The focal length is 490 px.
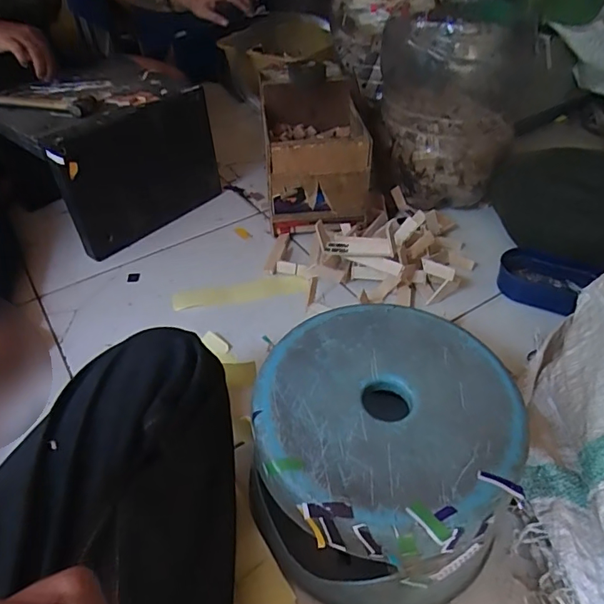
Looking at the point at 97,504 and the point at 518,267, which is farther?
the point at 518,267

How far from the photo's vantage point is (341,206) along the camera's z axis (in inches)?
30.77

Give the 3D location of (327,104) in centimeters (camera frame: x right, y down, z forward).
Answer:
(4.4, -33.5, 83.8)

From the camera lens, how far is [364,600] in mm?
418

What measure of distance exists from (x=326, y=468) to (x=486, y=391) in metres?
0.157

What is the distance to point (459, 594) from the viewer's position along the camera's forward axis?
449 millimetres

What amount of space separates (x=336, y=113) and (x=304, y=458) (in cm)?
64.6

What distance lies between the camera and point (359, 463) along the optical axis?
37.5cm

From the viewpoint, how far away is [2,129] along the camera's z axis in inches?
31.40

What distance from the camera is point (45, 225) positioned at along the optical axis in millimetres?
907

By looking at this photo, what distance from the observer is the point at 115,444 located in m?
0.382

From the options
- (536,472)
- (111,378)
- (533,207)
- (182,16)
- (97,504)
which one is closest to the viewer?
(97,504)

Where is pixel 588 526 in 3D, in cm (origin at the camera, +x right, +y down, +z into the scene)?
(24.5, 19.1, 42.1)

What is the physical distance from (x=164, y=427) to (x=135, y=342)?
0.098 metres

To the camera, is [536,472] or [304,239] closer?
[536,472]

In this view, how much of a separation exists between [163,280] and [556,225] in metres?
0.600

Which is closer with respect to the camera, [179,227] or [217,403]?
[217,403]

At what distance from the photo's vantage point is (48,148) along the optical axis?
680mm

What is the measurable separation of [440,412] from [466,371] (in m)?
0.051

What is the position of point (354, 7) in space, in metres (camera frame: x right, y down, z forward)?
(0.096, -0.540, 0.903)

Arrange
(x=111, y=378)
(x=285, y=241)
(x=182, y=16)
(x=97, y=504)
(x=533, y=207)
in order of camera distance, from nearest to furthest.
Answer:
(x=97, y=504) < (x=111, y=378) < (x=533, y=207) < (x=285, y=241) < (x=182, y=16)

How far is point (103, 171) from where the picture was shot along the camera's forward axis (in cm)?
77.2

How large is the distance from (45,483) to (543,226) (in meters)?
0.701
